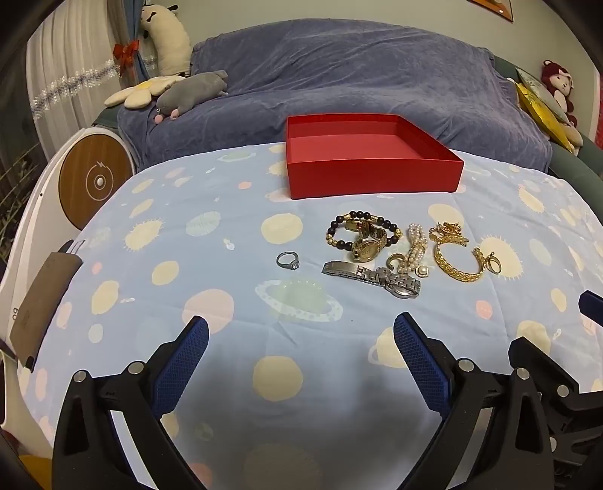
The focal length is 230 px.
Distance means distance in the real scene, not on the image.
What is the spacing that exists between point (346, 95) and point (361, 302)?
888mm

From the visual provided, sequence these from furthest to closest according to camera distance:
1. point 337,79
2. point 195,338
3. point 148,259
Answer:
point 337,79 → point 148,259 → point 195,338

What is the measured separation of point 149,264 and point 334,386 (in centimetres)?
22.9

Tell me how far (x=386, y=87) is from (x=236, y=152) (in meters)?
0.93

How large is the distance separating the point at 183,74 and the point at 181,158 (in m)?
1.40

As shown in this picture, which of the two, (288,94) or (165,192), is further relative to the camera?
(288,94)

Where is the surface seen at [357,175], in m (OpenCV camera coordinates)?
(0.065, -0.092, 0.260)

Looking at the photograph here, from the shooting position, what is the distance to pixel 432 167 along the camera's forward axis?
24.7 centimetres

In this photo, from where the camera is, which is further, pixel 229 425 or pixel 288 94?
pixel 288 94

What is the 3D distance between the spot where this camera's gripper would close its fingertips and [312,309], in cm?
4.8

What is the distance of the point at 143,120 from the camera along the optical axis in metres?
0.81

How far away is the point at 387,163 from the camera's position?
24.6 cm

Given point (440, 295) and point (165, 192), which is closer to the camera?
point (440, 295)

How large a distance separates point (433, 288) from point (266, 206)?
0.21 meters

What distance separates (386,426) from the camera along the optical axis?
0.360ft

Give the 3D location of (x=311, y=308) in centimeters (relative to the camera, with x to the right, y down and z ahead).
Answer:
(0.6, 4.3, 17.8)

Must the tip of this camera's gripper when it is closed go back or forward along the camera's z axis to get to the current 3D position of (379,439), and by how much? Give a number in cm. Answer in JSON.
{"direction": "back", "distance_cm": 2.6}

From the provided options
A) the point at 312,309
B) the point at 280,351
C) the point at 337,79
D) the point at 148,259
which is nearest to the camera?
the point at 280,351

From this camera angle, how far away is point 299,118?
410 millimetres

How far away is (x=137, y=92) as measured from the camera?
0.76 m

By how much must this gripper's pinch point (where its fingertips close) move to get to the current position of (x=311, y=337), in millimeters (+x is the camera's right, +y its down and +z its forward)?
(6, 26, 31)

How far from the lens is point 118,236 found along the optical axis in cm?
27.2

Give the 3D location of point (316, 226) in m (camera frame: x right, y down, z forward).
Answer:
(0.014, -0.028, 0.245)

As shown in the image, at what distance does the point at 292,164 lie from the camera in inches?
9.75

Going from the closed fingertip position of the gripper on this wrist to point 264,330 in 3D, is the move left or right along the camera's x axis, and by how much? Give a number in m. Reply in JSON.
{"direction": "left", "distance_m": 0.028}

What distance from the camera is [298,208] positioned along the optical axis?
0.880 ft

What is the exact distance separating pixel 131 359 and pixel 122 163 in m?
1.09
